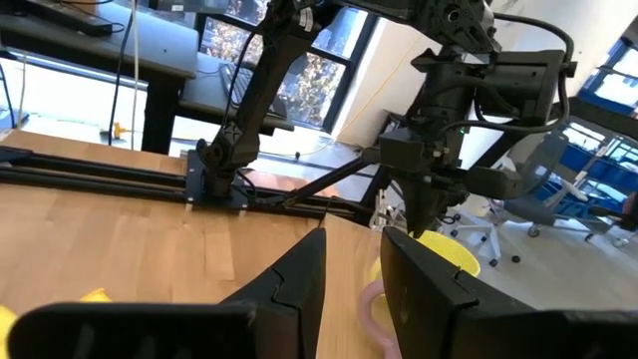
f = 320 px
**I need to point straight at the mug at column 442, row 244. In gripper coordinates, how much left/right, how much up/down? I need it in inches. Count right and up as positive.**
+5.5, -6.1

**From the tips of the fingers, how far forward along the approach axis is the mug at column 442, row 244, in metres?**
0.257

